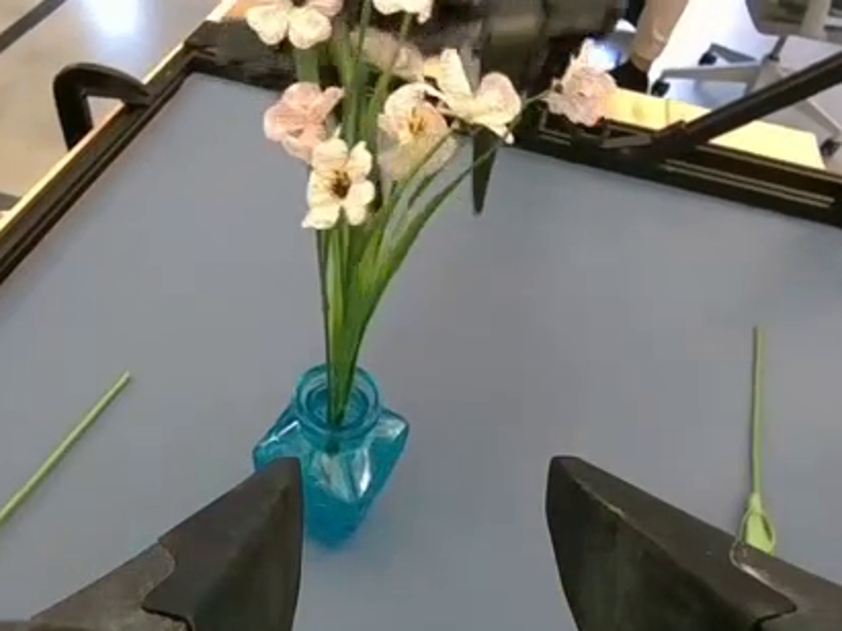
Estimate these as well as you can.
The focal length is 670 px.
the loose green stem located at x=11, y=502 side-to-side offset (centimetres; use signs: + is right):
-23.4
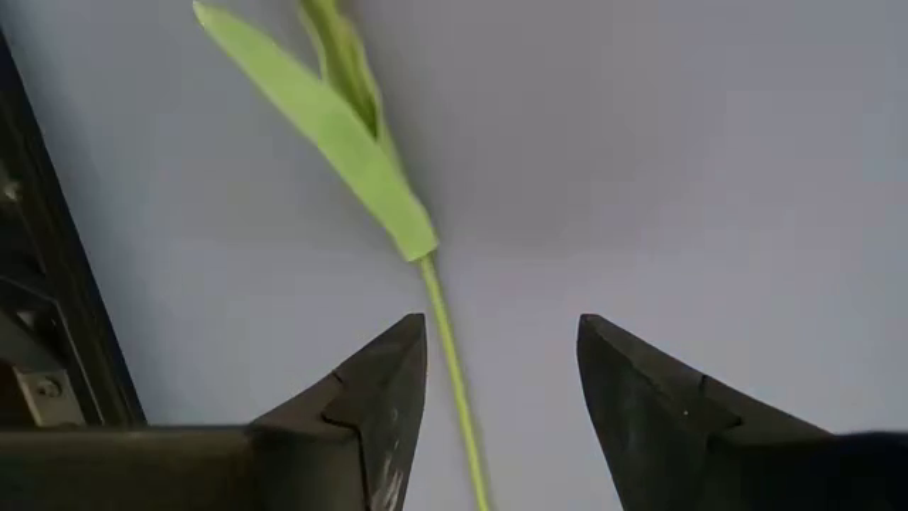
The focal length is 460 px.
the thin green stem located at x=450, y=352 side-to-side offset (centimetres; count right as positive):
-1.5
